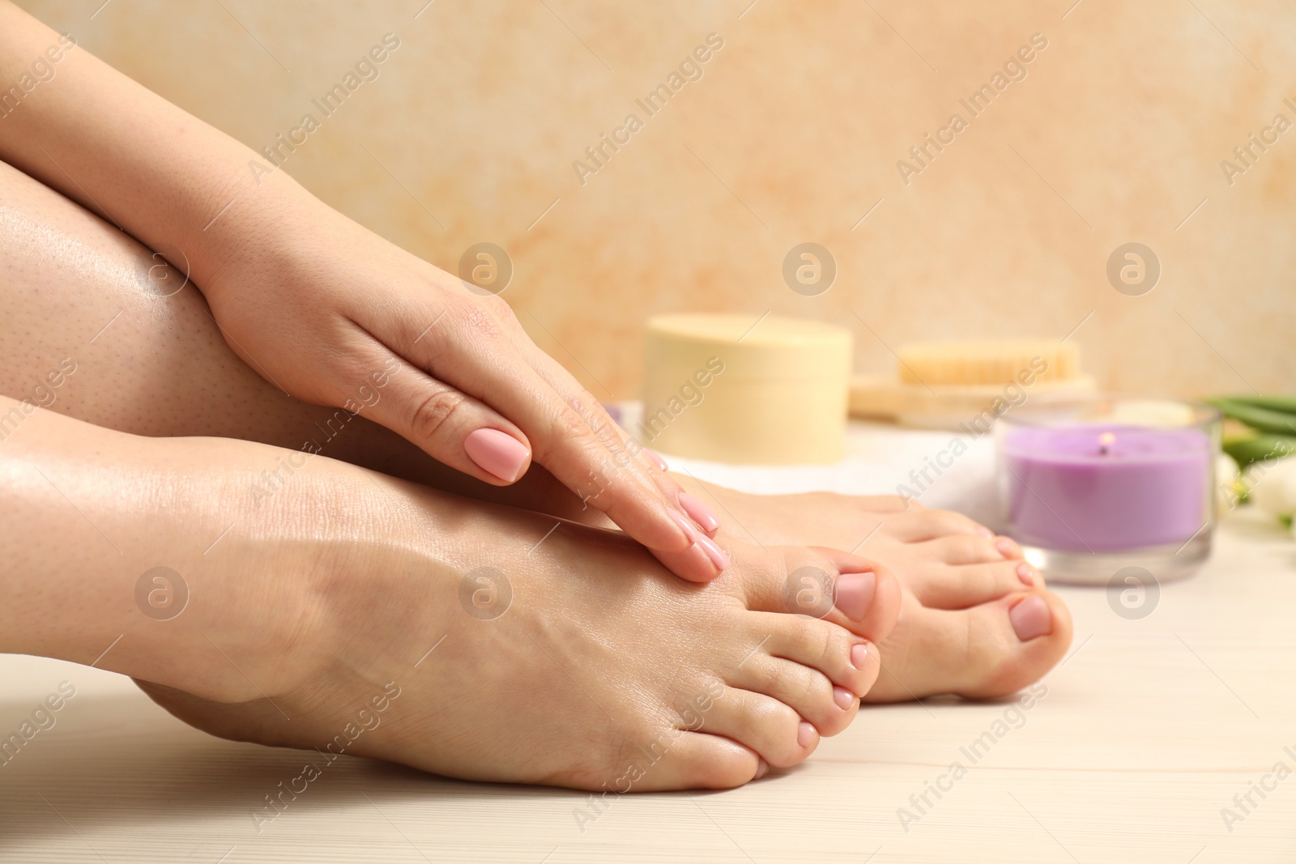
The true width of the glass candle holder is 3.3 in.
